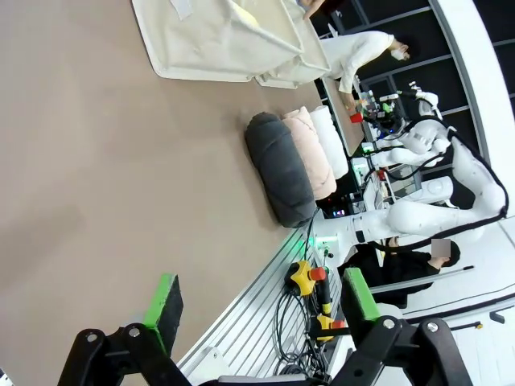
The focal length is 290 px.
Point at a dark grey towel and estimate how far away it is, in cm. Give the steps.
Position in the image: (276, 158)
Edge pixels: (258, 114), (303, 225)
Span in pixels = sqrt((303 - 258)^2 + (225 - 114)^2) = 120 px
Physical span: about 21.0 cm
Distance from the camera = focal length * physical span / span in pixels = 290 * 21.0 / 120 = 50.8 cm
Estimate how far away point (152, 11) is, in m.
0.324
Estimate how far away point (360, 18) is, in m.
3.507
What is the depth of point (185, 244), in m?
0.329
